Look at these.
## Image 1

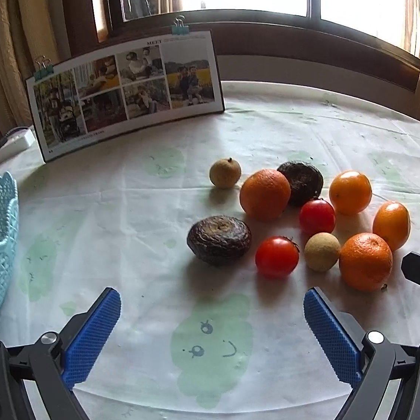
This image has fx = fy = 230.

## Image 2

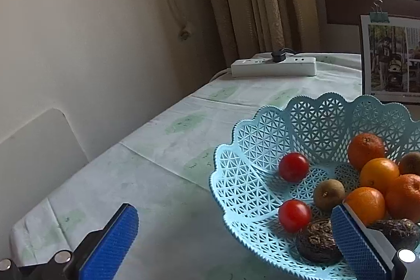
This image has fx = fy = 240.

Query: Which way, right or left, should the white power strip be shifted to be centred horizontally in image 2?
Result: left
